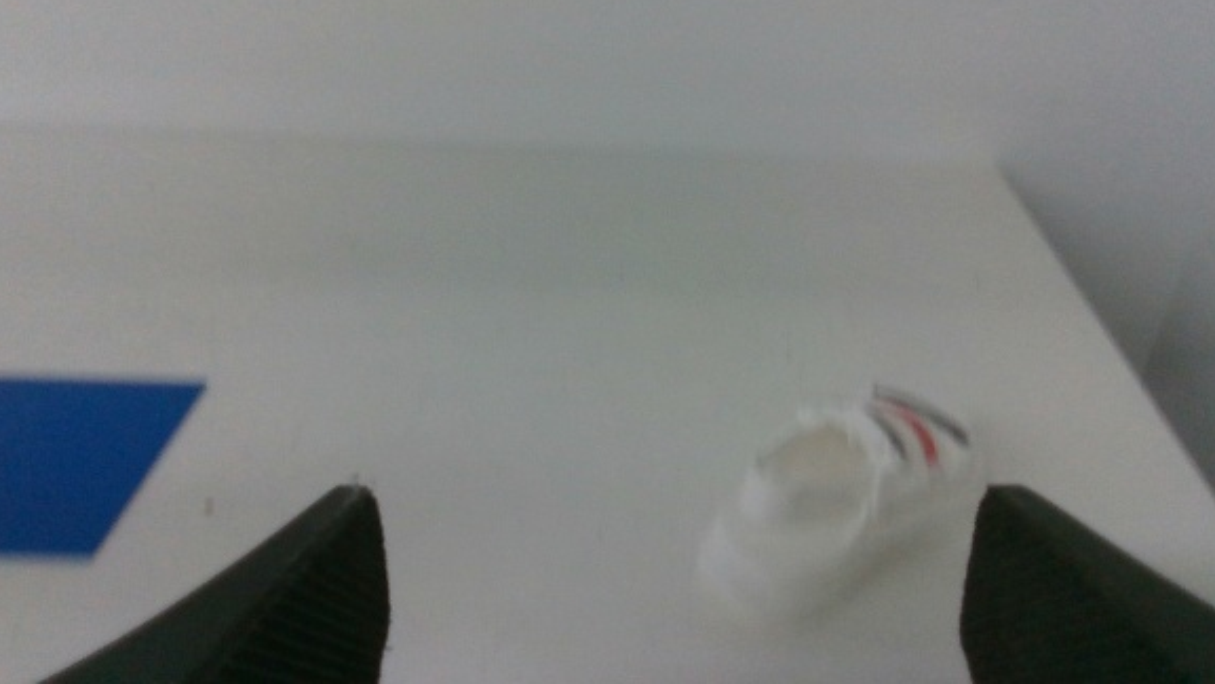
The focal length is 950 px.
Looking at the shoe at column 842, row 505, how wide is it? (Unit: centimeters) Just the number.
5.3

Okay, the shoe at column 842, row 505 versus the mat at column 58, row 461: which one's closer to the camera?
shoe

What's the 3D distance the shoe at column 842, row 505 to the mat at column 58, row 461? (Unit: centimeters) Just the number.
28.4

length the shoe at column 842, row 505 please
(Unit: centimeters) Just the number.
10.7

